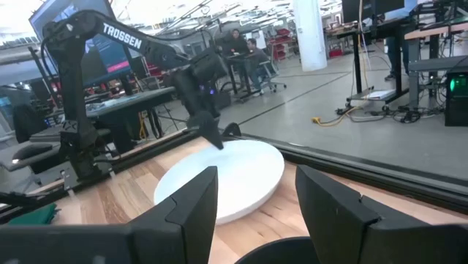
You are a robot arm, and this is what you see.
the white plate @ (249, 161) approach depth from the fingertips = 36.8 cm
